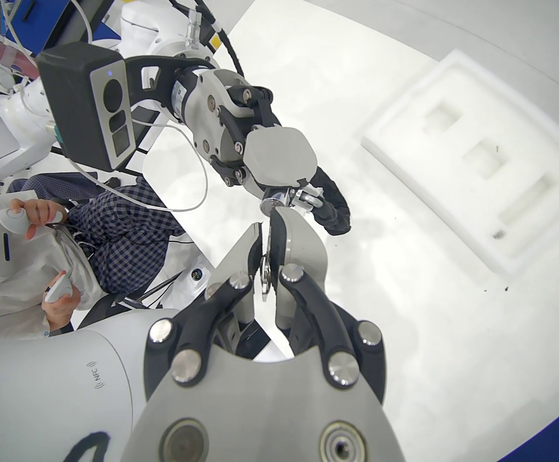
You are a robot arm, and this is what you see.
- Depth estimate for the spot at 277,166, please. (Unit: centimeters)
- Close to 13.9cm.
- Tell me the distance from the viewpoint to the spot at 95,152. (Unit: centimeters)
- Maybe 12.7cm.
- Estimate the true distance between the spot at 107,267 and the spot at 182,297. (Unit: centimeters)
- Close to 29.4cm.
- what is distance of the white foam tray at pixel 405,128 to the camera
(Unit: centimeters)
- That's 33.2cm.
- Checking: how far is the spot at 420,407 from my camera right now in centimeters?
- The depth is 32.5cm.
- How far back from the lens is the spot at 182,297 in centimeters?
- About 84.8cm from the camera.
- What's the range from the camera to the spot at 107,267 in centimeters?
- Somewhere near 67.7cm.
